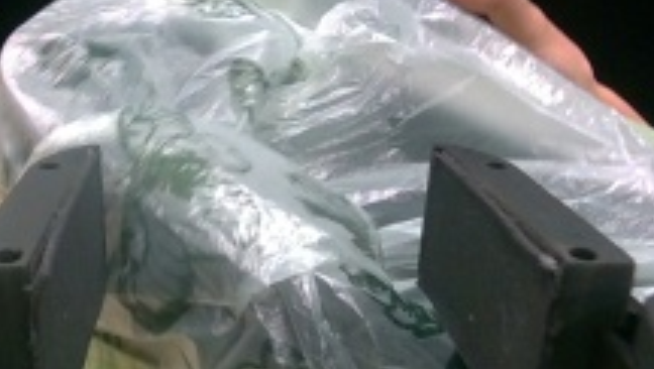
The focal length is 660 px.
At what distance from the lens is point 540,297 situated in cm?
7.9

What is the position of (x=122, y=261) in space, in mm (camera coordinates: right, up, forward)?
(-36, -14, 113)

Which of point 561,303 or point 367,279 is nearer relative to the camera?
point 561,303

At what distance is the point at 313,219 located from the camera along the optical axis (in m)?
0.114

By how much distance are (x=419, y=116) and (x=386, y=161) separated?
0.014m

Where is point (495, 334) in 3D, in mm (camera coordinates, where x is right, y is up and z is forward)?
(20, -19, 89)

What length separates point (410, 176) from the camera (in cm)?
15.0

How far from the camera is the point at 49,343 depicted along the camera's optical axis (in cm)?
7.2

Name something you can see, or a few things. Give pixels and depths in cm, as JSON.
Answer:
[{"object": "crumpled bag", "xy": [274, 128], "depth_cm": 15.4}]

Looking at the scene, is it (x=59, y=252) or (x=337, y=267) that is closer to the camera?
(x=59, y=252)

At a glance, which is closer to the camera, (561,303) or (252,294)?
(561,303)

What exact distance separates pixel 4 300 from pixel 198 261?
41 mm

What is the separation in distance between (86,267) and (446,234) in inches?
2.07

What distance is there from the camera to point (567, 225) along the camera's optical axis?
0.084 m

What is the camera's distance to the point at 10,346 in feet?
0.221

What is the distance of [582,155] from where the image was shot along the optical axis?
0.152 metres

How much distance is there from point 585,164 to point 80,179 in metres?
0.107

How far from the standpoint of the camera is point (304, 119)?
0.517ft
